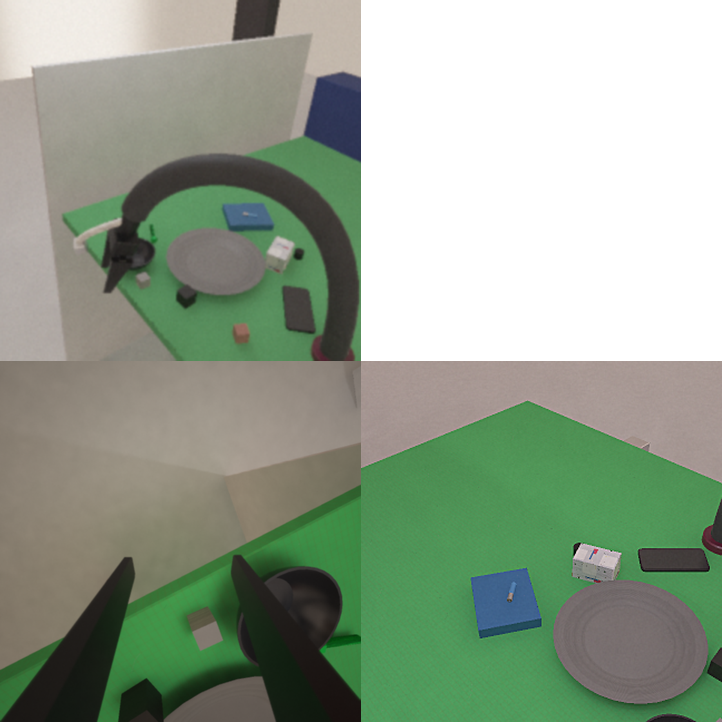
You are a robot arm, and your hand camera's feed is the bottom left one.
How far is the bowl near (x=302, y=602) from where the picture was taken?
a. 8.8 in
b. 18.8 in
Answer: a
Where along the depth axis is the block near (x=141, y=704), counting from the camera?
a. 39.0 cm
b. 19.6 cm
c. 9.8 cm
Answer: b
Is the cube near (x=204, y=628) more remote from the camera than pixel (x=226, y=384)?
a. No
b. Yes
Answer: a
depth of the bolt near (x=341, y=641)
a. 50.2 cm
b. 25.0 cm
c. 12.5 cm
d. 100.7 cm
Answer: b
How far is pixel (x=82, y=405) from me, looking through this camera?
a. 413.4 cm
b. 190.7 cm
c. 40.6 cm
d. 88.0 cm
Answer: d
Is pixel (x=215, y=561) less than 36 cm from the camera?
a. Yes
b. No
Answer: a
